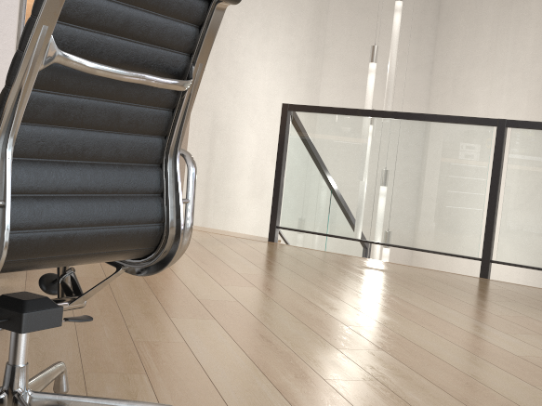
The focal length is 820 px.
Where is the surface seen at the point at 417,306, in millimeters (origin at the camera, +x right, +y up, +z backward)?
(699, -491, -3968)

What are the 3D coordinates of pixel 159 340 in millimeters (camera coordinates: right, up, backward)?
(-375, -462, -2773)

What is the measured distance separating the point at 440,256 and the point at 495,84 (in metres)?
1.83

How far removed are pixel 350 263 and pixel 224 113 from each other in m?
2.23

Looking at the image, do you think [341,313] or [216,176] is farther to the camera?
[216,176]

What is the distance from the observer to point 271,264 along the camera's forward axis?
15.9 ft

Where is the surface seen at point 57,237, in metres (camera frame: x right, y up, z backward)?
(-0.37, -0.06, -1.41)

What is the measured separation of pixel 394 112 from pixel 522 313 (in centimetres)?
186

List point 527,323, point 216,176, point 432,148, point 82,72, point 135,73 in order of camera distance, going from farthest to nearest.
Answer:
point 216,176, point 432,148, point 527,323, point 135,73, point 82,72

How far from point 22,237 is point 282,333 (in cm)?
185

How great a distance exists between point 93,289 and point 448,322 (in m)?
2.26

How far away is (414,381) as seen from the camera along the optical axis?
8.57 feet

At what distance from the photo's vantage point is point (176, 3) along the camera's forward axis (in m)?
1.50

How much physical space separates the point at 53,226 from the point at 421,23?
7798 millimetres

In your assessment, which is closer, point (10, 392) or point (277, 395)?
point (10, 392)

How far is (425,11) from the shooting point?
8.70 m

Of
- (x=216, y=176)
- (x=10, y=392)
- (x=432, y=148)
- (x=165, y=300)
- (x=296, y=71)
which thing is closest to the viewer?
(x=10, y=392)

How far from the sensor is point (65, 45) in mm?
1322

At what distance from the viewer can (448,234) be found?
5345 mm

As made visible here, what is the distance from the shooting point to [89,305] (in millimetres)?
3200

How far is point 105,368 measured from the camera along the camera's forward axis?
238cm

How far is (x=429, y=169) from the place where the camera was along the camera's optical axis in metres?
5.40

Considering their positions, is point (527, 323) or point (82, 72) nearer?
point (82, 72)
